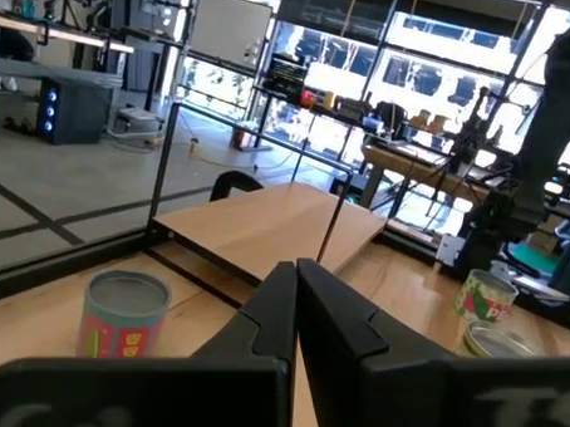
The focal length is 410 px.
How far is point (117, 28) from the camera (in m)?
3.876
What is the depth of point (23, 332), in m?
0.318
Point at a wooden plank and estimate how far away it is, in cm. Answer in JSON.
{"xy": [261, 227], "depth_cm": 53.8}
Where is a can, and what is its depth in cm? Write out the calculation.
Position in the image: (128, 297)
Edge pixels: (83, 310), (161, 322)
Apparent size = sqrt((161 - 83)^2 + (322 - 310)^2) = 79 px
True size ≈ 5.6 cm
Distance from the camera = focal length * true size / apparent size = 410 * 5.6 / 79 = 29.1 cm
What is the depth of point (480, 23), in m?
3.713
